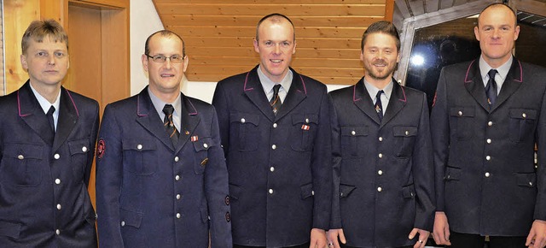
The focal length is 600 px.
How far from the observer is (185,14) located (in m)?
5.56

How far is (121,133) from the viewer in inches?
101

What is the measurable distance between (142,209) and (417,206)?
134 centimetres

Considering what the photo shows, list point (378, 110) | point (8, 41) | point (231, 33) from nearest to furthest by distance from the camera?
point (378, 110) → point (8, 41) → point (231, 33)

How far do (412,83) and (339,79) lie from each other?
2.36 ft

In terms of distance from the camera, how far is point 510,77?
3.07 m

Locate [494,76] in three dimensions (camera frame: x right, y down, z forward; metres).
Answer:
(1.13, -0.24, 3.08)

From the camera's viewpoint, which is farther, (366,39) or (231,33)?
(231,33)

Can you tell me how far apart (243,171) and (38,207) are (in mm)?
936

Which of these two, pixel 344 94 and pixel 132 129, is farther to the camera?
pixel 344 94

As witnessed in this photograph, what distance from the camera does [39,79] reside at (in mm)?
2561

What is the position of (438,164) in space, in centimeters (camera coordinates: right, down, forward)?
(84, 21, 306)

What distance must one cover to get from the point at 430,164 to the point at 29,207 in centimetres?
184

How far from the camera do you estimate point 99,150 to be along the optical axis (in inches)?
99.7

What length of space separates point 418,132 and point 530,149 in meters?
0.59

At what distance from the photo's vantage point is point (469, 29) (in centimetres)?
564

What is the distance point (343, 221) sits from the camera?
2.96 metres

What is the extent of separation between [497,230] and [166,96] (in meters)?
1.79

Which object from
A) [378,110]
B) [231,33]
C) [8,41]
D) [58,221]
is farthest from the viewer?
[231,33]

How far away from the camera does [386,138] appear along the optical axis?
2939 millimetres

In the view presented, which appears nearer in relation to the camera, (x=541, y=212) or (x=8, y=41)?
(x=541, y=212)

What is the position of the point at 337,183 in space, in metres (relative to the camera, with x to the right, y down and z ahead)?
(0.31, 0.29, 2.94)

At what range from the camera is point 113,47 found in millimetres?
5000
